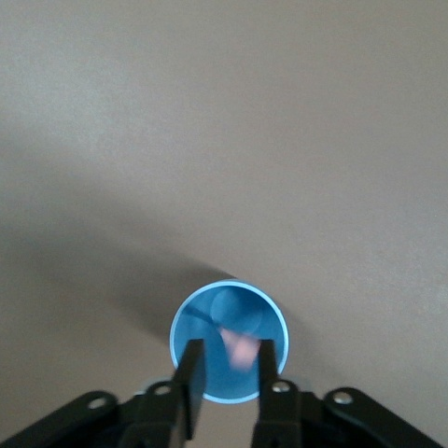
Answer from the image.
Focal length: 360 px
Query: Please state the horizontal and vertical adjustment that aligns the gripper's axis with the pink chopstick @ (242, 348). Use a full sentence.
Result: Move the gripper 1 millimetre to the right and 67 millimetres down.
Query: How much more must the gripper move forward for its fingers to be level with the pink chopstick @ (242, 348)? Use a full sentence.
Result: Measured along the approach axis, the fingertips are short of the pink chopstick @ (242, 348) by 149 millimetres.
